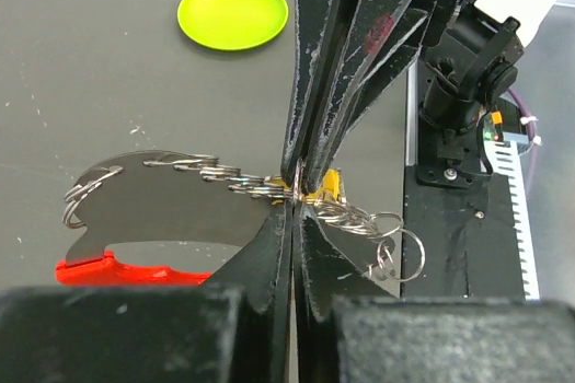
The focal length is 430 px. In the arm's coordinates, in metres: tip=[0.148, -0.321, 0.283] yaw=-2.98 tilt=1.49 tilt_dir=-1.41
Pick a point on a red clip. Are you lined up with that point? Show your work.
Red clip: pixel (103, 273)
Going straight down, the gripper lands at: (293, 361)
Gap right in the picture ≈ -0.069 m
Gap up in the picture ≈ -0.015 m, ignoring height (the point only appears above the landing spot because of the viewpoint)
Picture right, in the arm's axes = (cos(yaw), sin(yaw)) = (cos(-2.98), sin(-2.98)) = (-0.987, -0.161)
Picture up, in the arm's axes = (-sin(yaw), cos(yaw)) = (0.161, -0.987)
Move = gap right × picture right + gap up × picture up = -0.069 × (-0.987, -0.161) + (-0.015) × (0.161, -0.987) = (0.066, 0.026) m
New position = tip + move = (0.148, -0.321) + (0.066, 0.026) = (0.214, -0.295) m
Distance to move = √(0.066² + 0.026²) = 0.071 m
Lined up (within 0.02 m)? 0.071 ≥ 0.02, so no
